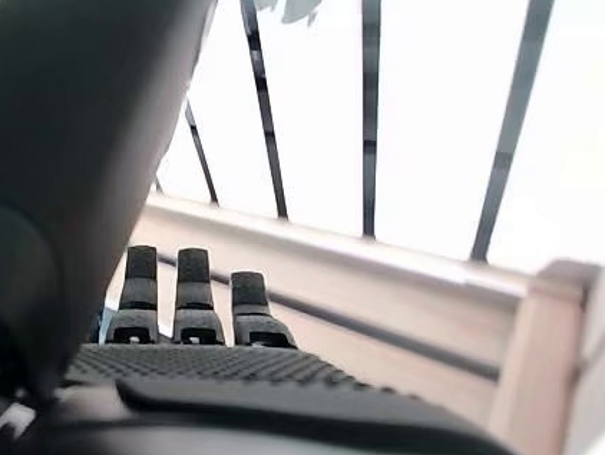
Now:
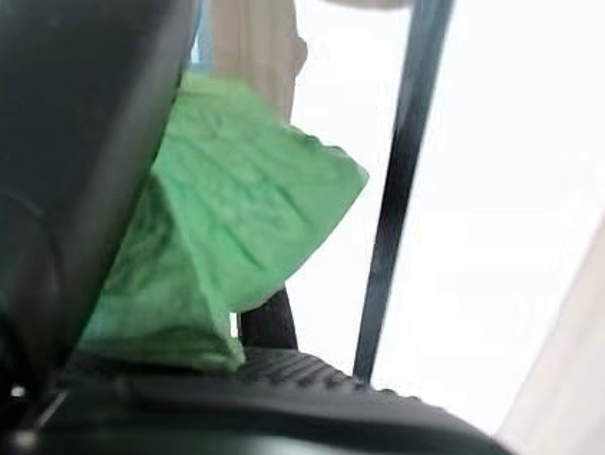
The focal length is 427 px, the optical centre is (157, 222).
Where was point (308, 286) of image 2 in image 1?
[441, 132]
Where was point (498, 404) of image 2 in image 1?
out of view
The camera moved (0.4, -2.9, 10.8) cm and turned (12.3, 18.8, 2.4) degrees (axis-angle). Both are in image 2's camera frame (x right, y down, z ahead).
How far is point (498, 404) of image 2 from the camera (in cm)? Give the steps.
Same point in image 1: out of view, so can't triangulate
Estimated depth ~ 21.6 cm
